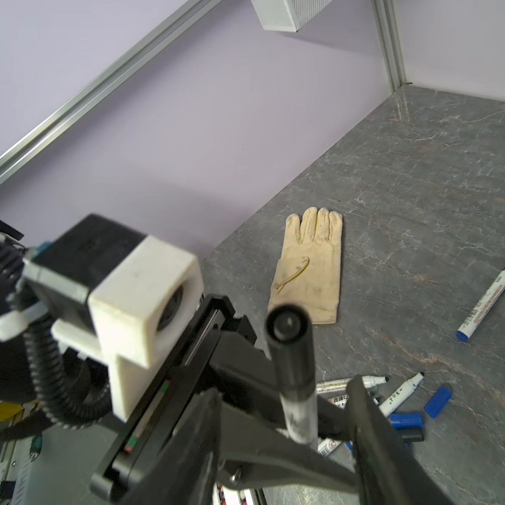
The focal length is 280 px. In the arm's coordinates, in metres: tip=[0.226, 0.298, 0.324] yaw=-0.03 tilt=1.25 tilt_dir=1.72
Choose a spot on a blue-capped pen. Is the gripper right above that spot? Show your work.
Blue-capped pen: at (493, 297)
Where the gripper would land: (300, 415)
Gap right in the picture ≈ 0.139 m
Gap up in the picture ≈ 0.163 m
Picture right, in the arm's axes = (cos(yaw), sin(yaw)) = (cos(-0.03), sin(-0.03)) = (1.000, -0.030)
Picture up, in the arm's axes = (-sin(yaw), cos(yaw)) = (0.030, 1.000)
Move = gap right · picture right + gap up · picture up = 0.139 · (1.000, -0.030) + 0.163 · (0.030, 1.000) = (0.144, 0.159) m
Goal = tip + move = (0.226, 0.298) + (0.144, 0.159) = (0.370, 0.457) m
Distance to move = √(0.144² + 0.159²) = 0.215 m
Lined up (within 0.02 m)? 0.215 ≥ 0.02, so no
